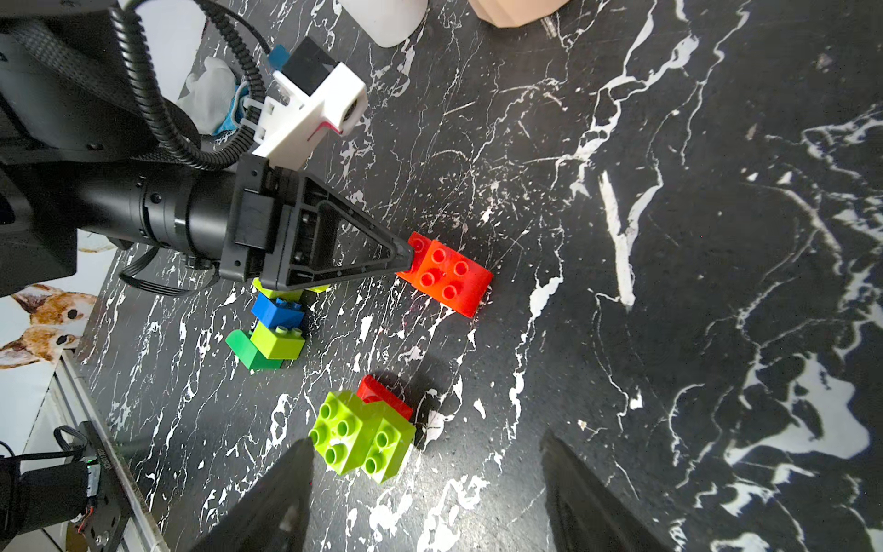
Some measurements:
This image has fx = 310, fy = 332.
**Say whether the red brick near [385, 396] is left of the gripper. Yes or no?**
Yes

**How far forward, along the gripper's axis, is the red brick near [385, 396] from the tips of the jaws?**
0.103 meters

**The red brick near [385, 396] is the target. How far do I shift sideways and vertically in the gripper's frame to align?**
0.033 meters to the left and 0.083 meters down

